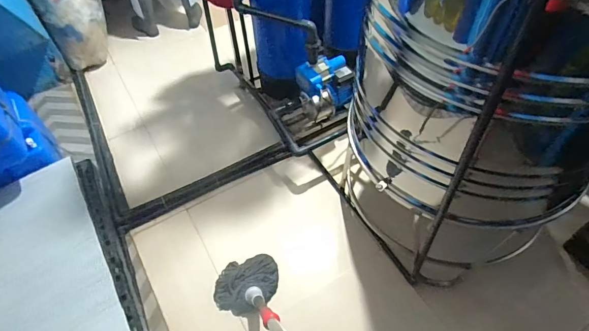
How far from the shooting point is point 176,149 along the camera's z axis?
1.931m

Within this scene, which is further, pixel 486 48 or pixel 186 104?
pixel 186 104

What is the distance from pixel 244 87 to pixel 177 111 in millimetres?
366

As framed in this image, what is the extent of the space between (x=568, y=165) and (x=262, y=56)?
1.288 meters

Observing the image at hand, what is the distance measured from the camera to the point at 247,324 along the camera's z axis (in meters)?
1.351

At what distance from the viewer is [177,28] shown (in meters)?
2.492

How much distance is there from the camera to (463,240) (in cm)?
138.6

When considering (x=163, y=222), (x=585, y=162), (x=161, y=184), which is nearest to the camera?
(x=585, y=162)

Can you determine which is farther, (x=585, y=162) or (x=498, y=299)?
(x=498, y=299)

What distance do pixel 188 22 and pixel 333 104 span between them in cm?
125.9

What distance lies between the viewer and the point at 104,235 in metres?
1.413

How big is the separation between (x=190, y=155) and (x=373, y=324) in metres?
1.204

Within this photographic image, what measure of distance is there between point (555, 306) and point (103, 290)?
1589 millimetres

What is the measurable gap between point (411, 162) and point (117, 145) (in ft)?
4.593

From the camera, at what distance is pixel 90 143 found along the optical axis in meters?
1.840

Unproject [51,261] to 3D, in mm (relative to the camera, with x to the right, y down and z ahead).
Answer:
(-819, 323, 1336)

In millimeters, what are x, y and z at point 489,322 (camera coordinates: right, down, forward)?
(691, 556, 1380)

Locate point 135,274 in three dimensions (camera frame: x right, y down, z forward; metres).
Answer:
(-0.597, 0.411, 1.483)

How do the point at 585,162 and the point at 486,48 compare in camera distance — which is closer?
the point at 486,48

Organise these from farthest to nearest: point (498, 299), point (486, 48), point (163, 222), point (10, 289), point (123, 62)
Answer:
point (123, 62) > point (163, 222) > point (498, 299) > point (10, 289) > point (486, 48)

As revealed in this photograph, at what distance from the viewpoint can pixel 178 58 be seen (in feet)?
7.756

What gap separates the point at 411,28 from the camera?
884mm

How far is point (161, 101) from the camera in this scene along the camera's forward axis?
6.831 feet
